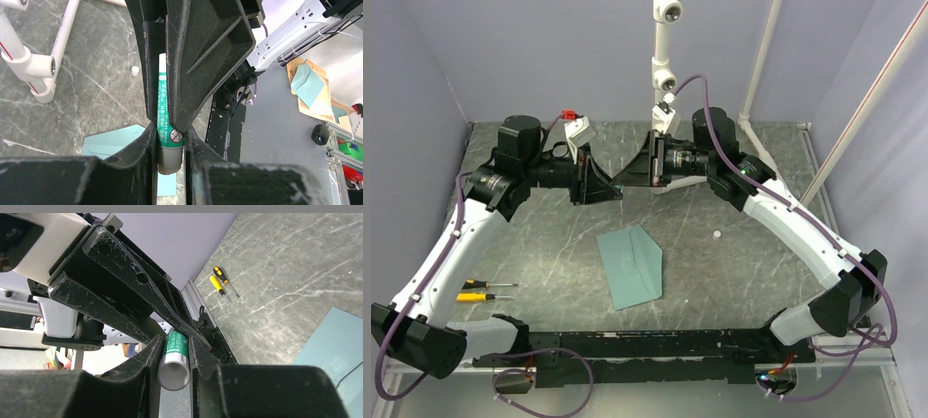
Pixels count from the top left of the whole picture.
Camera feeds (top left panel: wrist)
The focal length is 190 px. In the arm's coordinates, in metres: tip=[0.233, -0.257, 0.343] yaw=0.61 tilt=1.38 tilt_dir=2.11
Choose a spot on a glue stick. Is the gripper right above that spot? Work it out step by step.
Glue stick: at (167, 124)
Going straight down, the gripper lands at: (173, 125)
Gap right in the image ≈ -0.013 m
Gap up in the image ≈ -0.012 m
Image right, in the arm's axes = (cos(yaw), sin(yaw)) = (cos(0.61), sin(0.61)) = (0.820, 0.573)
Image up, in the arm's axes = (-sin(yaw), cos(yaw)) = (-0.573, 0.820)
Move = gap right · image right + gap up · image up = -0.013 · (0.820, 0.573) + (-0.012) · (-0.573, 0.820) = (-0.004, -0.017) m
Goal = tip + move = (0.233, -0.257) + (-0.004, -0.017) = (0.229, -0.274) m
Length of the move = √((-0.004)² + (-0.017)²) = 0.017 m
Lined up (within 0.02 m)? 0.017 < 0.02, so yes
